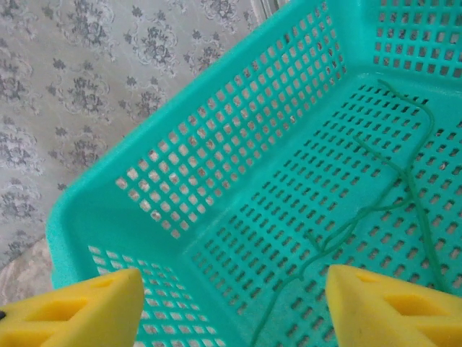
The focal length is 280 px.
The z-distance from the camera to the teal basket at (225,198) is two hundred seventy-four millimetres.
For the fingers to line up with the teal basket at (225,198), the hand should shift seven millimetres left.
